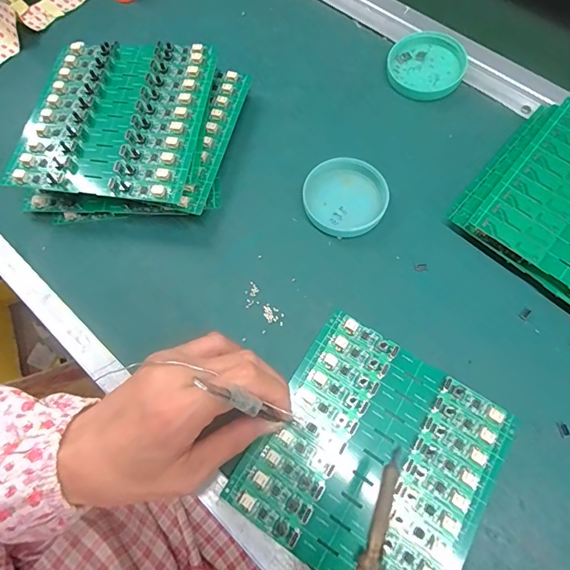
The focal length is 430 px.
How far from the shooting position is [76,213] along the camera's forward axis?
337mm

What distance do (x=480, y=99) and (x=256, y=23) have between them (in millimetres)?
227

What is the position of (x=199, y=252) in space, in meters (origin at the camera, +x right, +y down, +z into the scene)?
(-0.066, -0.026, 0.329)

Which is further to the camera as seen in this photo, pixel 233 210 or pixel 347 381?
pixel 233 210

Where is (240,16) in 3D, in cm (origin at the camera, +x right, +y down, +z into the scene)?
(-4.5, -27.0, 40.4)

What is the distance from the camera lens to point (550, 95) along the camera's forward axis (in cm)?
35.4

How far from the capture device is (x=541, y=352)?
299 mm

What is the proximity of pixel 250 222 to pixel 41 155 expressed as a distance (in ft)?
0.54

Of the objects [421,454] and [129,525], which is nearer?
[421,454]

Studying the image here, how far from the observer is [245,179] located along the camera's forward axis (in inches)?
13.70

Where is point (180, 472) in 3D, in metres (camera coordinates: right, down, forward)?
(-0.056, 0.100, 0.241)

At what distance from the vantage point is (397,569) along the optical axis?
0.26 meters

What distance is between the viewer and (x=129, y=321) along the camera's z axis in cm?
31.2

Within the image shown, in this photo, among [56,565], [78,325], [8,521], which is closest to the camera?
[8,521]

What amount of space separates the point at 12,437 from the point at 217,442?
0.12 metres

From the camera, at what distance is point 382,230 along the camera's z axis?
32.5cm

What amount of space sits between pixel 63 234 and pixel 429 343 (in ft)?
0.96

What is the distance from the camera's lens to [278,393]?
0.789ft

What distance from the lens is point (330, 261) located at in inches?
12.68

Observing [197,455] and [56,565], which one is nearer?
[197,455]

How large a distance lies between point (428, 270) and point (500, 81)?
19.2 centimetres

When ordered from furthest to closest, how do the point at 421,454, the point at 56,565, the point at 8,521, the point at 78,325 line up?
the point at 56,565, the point at 78,325, the point at 421,454, the point at 8,521

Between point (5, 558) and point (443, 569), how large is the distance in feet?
0.95
